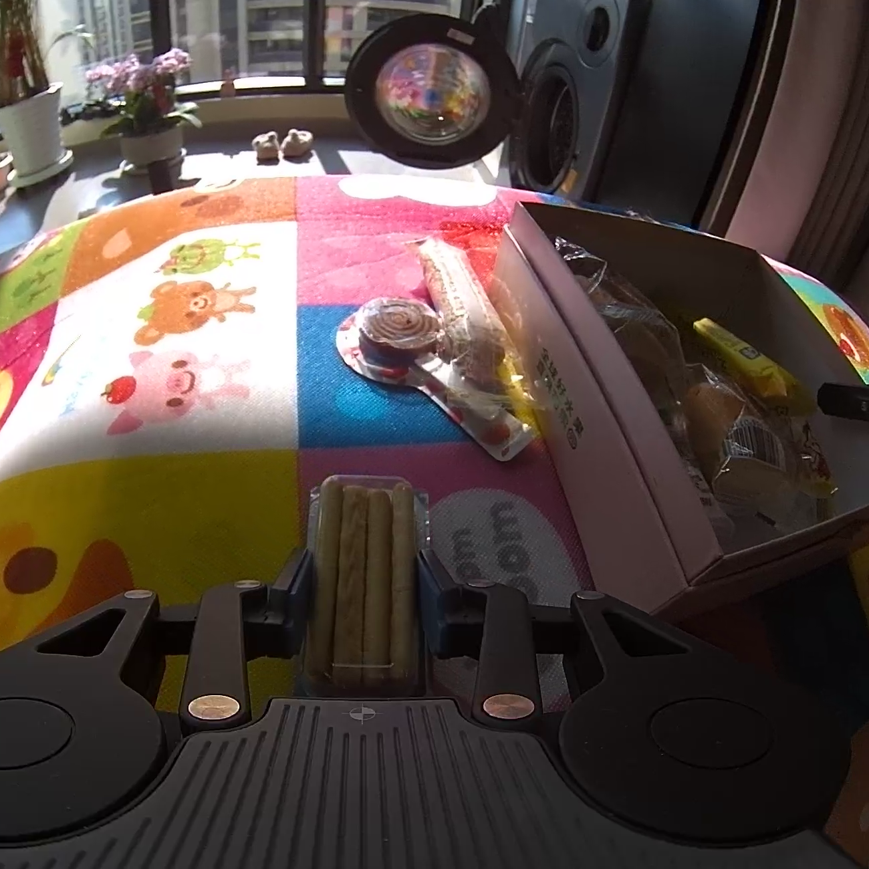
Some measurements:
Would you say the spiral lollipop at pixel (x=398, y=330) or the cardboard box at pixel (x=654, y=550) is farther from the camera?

spiral lollipop

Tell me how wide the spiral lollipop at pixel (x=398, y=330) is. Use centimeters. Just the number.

4.2

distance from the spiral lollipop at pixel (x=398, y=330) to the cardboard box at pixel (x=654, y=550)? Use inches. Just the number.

6.3

